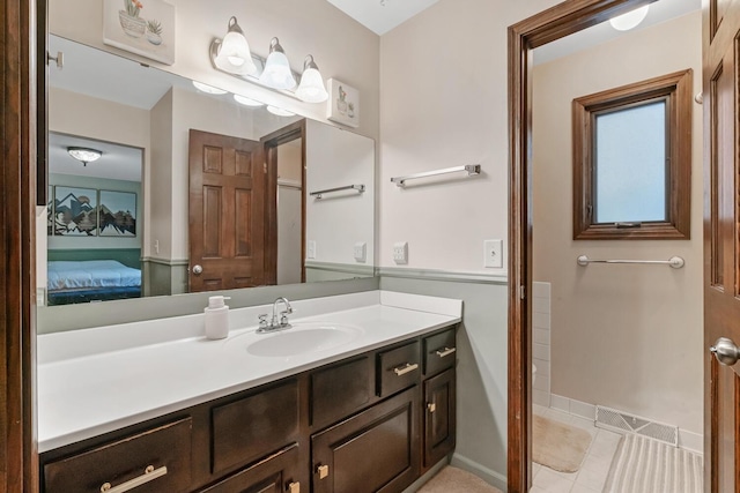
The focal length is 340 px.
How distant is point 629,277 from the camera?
6.93 ft

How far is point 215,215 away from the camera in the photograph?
145cm

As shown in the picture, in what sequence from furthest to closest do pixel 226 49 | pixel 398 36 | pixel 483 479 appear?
pixel 398 36 → pixel 483 479 → pixel 226 49

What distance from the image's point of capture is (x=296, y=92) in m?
1.67

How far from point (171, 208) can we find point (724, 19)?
1.72 meters

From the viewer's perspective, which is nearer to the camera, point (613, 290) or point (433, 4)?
point (433, 4)

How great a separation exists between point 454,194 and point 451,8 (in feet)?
3.16

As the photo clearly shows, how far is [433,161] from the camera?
5.99 feet

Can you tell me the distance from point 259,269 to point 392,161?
3.26 feet

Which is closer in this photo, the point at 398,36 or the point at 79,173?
the point at 79,173

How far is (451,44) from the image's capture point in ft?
5.77

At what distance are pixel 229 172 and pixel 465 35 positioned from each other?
52.7 inches

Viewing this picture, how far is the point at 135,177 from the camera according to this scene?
125cm

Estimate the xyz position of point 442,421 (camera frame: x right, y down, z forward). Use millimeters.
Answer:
(348, 847, 1643)

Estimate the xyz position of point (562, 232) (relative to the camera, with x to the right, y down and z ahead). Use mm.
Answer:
(1324, -95, 2344)

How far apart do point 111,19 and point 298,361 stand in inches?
50.7

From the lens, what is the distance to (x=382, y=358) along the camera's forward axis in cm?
131

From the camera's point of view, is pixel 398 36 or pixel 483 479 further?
pixel 398 36

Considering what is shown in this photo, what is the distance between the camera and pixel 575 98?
229cm

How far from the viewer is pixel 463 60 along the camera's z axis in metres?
1.72

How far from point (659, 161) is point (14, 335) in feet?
9.17

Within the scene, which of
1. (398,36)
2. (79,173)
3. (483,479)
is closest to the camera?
(79,173)

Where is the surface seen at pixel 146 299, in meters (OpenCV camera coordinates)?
(-0.81, 0.19, 1.24)
